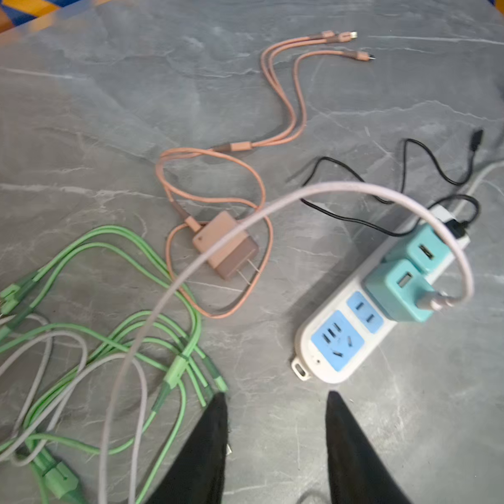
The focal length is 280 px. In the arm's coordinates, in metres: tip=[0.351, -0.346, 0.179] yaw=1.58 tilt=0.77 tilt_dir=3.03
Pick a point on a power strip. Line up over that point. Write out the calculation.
Power strip: at (338, 337)
Going straight down, the gripper lands at: (258, 364)
Offset right in the image ~ 0.064 m
Offset up in the image ~ 0.021 m
Image right, in the arm's axes = (cos(yaw), sin(yaw)) = (cos(1.58), sin(1.58)) = (-0.009, 1.000)
Image up, in the arm's axes = (-sin(yaw), cos(yaw)) = (-1.000, -0.009)
Move = offset right * image right + offset up * image up = 0.064 * (-0.009, 1.000) + 0.021 * (-1.000, -0.009) = (-0.022, 0.064) m
New position = tip + move = (0.351, -0.346) + (-0.022, 0.064) = (0.329, -0.282) m
Distance to move = sqrt((-0.022)**2 + 0.064**2) = 0.068 m
Lined up already (within 0.02 m)? 0.068 >= 0.02, so no
